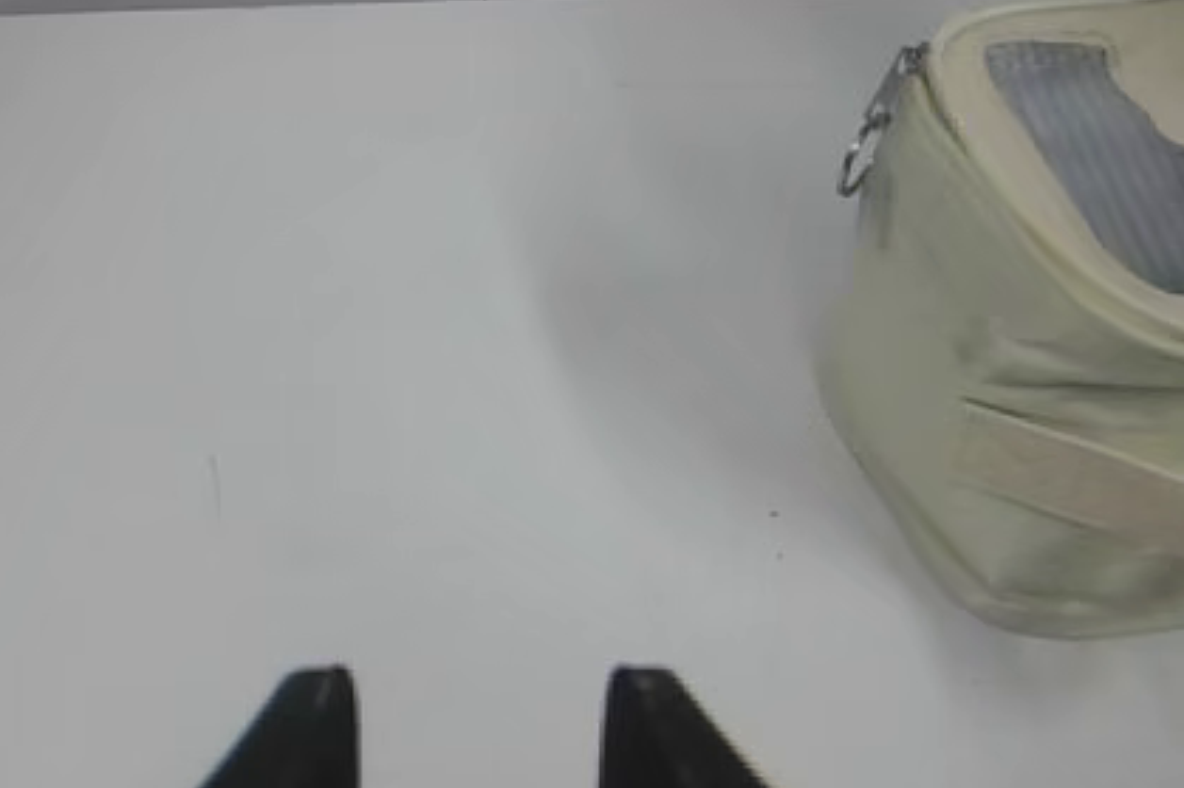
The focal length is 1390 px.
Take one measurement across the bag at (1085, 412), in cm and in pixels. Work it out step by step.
Actual size ≈ 20.0 cm
Endpoints: (1085, 7), (1085, 634)
Size in the image = 634 - 7 = 627 px
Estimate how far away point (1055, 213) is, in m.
0.38
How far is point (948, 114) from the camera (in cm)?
40.5
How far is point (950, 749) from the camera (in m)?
0.42
